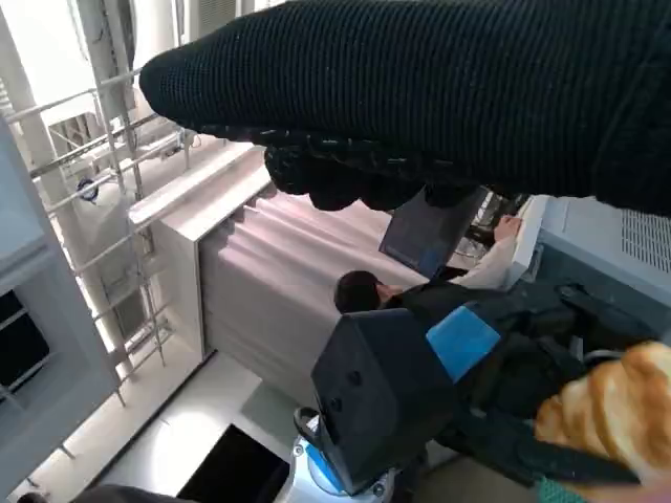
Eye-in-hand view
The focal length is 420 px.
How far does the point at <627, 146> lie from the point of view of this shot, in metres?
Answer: 0.062 m
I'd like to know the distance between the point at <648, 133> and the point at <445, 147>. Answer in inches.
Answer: 1.1 in
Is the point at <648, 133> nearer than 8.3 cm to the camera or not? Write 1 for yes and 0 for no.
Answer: 1
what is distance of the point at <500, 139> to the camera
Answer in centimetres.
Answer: 7.0 cm
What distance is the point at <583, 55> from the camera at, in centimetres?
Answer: 6.2 cm
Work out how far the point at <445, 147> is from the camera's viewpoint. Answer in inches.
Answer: 2.9 in
